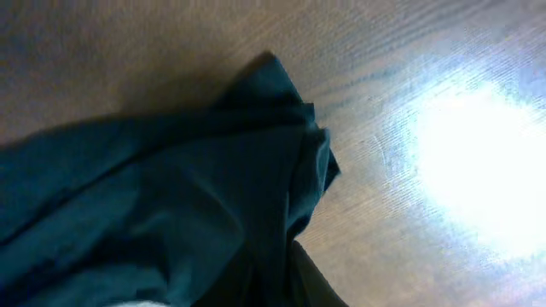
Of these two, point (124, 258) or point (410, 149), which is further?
point (124, 258)

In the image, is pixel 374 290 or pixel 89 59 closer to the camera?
pixel 89 59

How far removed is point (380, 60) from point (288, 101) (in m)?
0.064

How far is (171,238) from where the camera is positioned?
22.5 centimetres

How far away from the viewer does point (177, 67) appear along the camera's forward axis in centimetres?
18.5

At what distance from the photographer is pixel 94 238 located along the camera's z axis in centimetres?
22.6

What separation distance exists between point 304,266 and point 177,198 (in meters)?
0.157

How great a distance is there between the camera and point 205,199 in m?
0.203

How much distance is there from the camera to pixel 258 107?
0.187 m

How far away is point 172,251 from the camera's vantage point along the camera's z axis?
0.230 meters

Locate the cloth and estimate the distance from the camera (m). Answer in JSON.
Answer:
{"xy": [171, 205], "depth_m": 0.211}

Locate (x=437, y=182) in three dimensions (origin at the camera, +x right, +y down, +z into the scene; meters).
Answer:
(0.125, 0.022, 0.205)

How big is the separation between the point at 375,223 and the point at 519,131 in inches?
4.60

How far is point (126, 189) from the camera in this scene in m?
0.209

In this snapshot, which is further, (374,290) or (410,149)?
(374,290)

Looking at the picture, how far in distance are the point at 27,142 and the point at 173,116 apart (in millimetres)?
120

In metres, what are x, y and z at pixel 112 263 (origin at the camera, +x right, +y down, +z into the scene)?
(-0.134, 0.094, 0.233)

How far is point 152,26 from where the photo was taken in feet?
0.578
